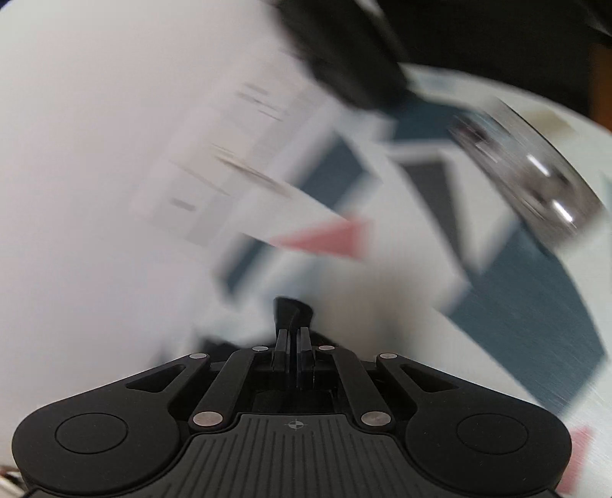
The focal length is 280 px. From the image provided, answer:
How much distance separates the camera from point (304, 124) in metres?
0.375

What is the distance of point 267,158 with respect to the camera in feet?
1.251

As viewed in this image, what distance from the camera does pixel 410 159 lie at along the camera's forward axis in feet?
0.911

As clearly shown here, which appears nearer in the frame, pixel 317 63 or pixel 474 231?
pixel 474 231

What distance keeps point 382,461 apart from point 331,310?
237 mm

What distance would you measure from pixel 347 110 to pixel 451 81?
0.165 meters

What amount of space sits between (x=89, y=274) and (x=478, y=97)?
1.792ft

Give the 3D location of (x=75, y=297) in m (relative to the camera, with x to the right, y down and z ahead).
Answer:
(-0.309, 0.042, 0.329)

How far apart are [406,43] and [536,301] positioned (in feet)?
1.262

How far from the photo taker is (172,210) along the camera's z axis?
36.0 centimetres

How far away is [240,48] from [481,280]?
0.366m

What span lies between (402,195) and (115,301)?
404 millimetres

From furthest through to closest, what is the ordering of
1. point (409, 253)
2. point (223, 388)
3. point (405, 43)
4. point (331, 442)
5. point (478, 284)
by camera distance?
point (405, 43), point (409, 253), point (478, 284), point (223, 388), point (331, 442)

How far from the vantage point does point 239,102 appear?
32.1cm

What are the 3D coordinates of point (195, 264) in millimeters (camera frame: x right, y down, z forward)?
(-143, -5, 421)

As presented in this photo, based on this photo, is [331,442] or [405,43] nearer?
[331,442]

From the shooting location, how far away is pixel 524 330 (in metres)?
0.154

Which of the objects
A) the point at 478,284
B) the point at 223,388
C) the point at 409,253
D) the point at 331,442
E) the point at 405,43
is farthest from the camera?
the point at 405,43

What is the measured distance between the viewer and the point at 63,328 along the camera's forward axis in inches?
13.18

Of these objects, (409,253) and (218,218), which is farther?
(218,218)

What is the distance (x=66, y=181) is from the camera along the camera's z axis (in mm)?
266

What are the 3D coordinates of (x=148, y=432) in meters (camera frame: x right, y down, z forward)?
(-0.030, 0.035, 0.049)

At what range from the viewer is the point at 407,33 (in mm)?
280
